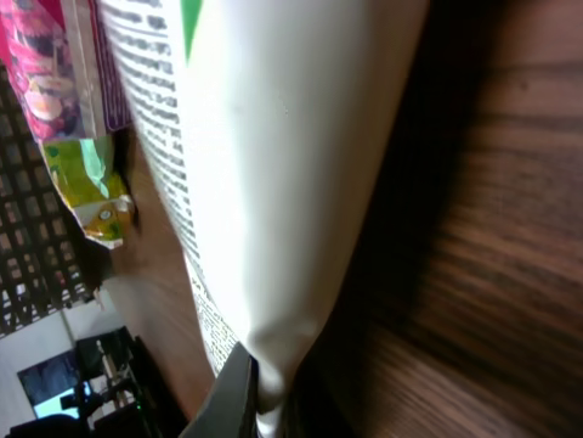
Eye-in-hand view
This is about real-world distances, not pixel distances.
The distance separating the point at [450, 397] and the point at [103, 55] is roughly 17.0 cm.
The distance separating the point at [408, 387] and the point at [383, 223] is roughly 3.4 cm.
The distance separating the point at [60, 211] and the point at [51, 69] is roughly 45.1 cm.
Checking the point at [103, 55] against the point at [450, 397], the farther from the camera turns out to be the point at [103, 55].
From where the picture was taken, the point at [383, 223] is about 9.0 cm away.
The image puts the point at [125, 147] at a depth of 27.4 cm.
